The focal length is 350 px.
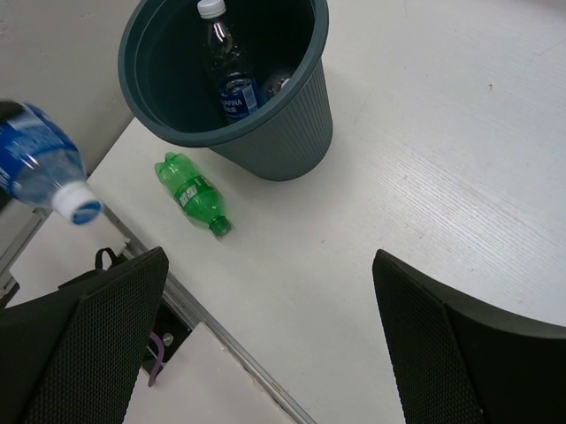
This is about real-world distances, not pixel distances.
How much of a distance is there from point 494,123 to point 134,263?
20.57 inches

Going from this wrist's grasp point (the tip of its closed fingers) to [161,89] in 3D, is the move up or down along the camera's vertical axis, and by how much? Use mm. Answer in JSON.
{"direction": "up", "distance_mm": 171}

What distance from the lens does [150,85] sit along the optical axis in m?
0.401

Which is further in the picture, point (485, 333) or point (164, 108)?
point (164, 108)

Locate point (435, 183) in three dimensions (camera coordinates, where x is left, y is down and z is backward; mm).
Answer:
(-216, -48, -490)

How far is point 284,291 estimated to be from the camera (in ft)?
1.720

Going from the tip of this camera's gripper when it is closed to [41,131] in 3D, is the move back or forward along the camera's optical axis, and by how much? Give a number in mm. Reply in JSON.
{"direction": "forward", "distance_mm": 112}

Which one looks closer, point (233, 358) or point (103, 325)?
point (103, 325)

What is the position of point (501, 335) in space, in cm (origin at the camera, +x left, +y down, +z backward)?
(-4.0, 2.2, -6.3)

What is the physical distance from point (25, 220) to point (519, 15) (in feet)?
3.108

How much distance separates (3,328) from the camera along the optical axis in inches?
2.59

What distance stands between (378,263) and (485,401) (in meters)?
0.076

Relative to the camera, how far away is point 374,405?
457 millimetres

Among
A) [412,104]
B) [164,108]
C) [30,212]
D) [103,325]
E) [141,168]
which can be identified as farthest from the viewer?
[30,212]

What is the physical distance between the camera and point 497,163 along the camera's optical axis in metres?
0.470

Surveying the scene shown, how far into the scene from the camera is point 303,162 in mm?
497

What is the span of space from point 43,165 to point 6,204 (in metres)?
0.084

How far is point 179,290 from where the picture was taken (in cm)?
57.8

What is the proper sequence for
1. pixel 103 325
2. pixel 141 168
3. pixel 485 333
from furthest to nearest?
pixel 141 168
pixel 103 325
pixel 485 333

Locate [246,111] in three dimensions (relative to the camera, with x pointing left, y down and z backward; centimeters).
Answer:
(5.0, -14.4, -47.2)

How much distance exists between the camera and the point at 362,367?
0.471 meters

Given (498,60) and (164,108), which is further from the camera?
(498,60)

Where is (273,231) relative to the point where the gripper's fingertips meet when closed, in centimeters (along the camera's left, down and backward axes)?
(0.9, 0.6, -39.8)

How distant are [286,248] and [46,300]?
0.453m

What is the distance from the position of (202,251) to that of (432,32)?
1.657 feet

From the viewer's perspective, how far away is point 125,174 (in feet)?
2.162

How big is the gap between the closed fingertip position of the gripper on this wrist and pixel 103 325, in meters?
0.070
